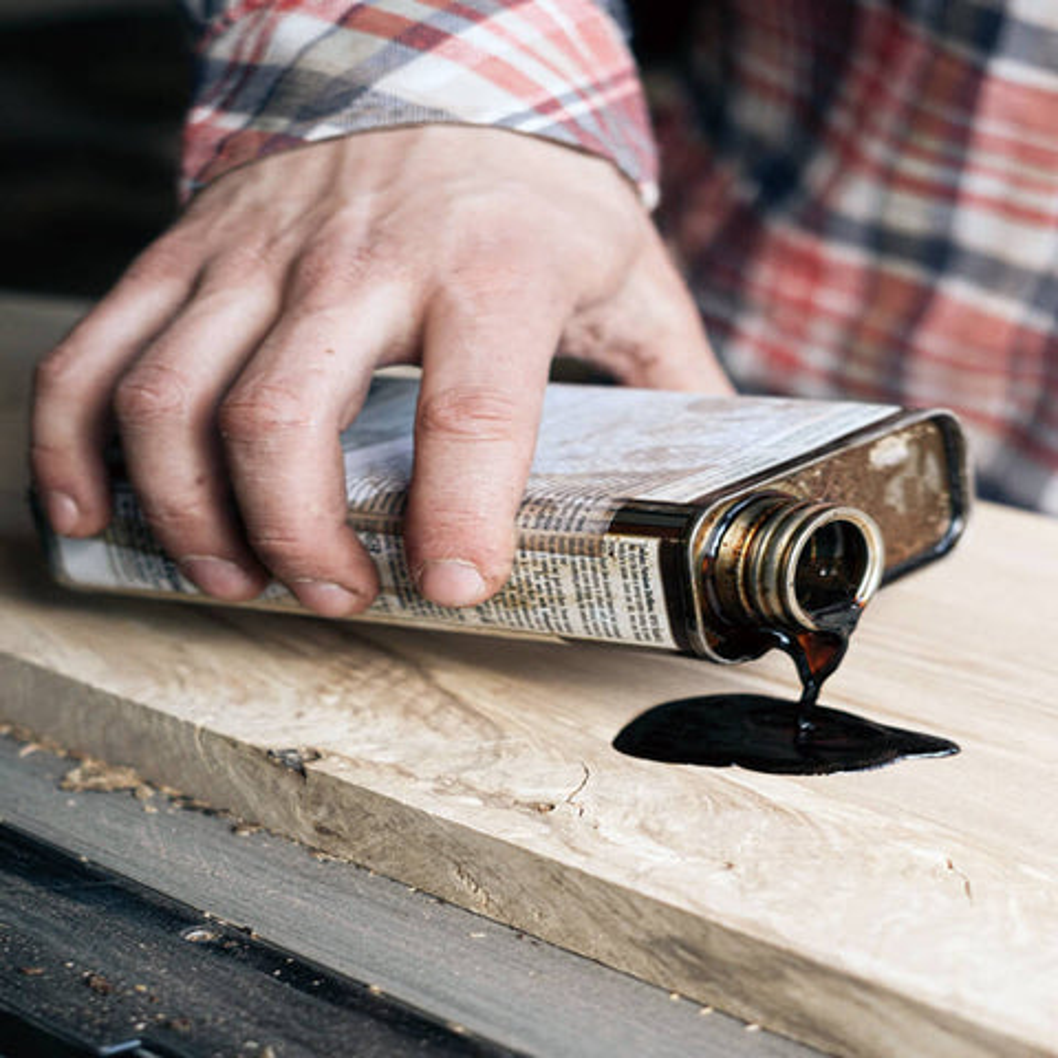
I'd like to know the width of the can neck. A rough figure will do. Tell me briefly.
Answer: Side to side, the width of the can neck is about 3cm.
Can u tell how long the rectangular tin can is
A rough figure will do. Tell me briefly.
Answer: Taking its longest dimension, the rectangular tin can measures about 18cm.
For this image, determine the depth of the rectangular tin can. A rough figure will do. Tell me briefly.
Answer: The camera sees the rectangular tin can at a depth of 38cm.
